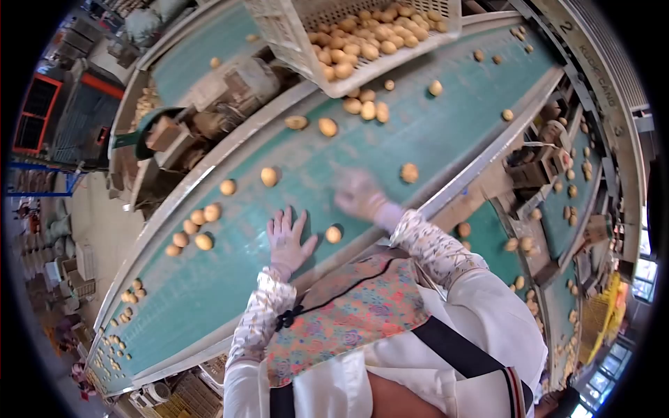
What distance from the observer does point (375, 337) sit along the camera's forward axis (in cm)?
20.6

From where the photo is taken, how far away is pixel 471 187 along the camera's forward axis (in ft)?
2.219

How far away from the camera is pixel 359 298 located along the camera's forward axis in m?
0.277

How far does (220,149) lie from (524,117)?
1.088 m

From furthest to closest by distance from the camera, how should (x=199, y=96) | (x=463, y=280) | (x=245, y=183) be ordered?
(x=245, y=183), (x=199, y=96), (x=463, y=280)

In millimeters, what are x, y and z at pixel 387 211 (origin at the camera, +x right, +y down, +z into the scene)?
(108, 4, 443)

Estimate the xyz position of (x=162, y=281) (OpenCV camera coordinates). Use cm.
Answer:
(-61.2, 25.7, 54.5)

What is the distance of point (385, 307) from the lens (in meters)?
0.247

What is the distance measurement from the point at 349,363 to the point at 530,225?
1.019 metres

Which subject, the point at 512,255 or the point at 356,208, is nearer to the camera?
the point at 356,208

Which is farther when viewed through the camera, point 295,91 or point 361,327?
point 295,91

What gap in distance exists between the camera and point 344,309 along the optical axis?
0.880 feet

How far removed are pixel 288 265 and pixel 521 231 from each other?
1.009 metres

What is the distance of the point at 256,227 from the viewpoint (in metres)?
0.580

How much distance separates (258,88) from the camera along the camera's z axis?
0.469m

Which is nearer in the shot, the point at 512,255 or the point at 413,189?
the point at 413,189

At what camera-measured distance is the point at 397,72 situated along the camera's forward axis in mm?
548

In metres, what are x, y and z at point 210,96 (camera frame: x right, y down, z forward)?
(-0.286, -0.257, 0.384)

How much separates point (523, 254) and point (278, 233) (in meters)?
1.101

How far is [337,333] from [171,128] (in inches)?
20.92

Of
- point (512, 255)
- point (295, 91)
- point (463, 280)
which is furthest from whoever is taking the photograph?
point (512, 255)

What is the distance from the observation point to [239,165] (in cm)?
55.1

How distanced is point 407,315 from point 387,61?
1.737ft
